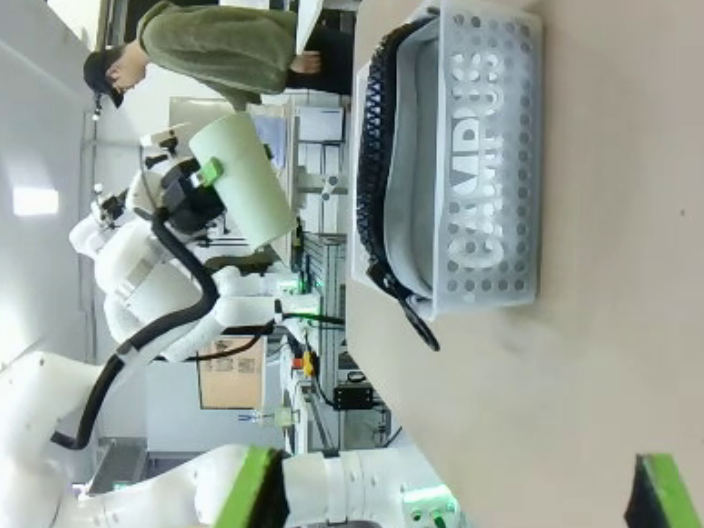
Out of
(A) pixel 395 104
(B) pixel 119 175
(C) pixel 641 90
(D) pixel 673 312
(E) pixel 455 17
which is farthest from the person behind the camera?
(B) pixel 119 175

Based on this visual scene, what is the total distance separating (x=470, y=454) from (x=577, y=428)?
19.1cm

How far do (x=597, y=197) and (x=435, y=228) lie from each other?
3.91 inches

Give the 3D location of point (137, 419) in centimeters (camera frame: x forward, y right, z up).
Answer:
(473.7, -164.6, -117.0)

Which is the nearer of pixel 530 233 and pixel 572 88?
pixel 572 88

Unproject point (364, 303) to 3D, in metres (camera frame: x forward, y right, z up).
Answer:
(1.002, 0.019, -0.060)

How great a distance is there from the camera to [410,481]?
950mm

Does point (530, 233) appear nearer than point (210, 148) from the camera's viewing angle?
Yes

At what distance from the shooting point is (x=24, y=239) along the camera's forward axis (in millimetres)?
3722

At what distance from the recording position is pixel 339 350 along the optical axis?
2.299 metres

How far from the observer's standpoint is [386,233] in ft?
1.442

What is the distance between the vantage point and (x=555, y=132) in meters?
0.399

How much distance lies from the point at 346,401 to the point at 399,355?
1.339 meters

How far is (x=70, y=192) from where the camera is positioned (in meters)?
4.542

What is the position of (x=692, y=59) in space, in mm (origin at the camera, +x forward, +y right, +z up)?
(262, 153, 94)

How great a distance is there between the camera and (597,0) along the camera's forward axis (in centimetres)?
34.2

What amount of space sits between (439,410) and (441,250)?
27.7 centimetres

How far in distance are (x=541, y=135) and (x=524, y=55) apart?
5.5 centimetres

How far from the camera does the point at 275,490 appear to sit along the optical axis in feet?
0.415

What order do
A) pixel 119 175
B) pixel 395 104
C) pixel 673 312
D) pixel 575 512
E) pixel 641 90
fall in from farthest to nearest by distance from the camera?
pixel 119 175 → pixel 395 104 → pixel 575 512 → pixel 641 90 → pixel 673 312

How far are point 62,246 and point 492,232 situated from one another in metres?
4.552

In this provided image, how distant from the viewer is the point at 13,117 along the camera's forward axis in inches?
136.51

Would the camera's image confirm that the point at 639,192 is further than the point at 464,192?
No
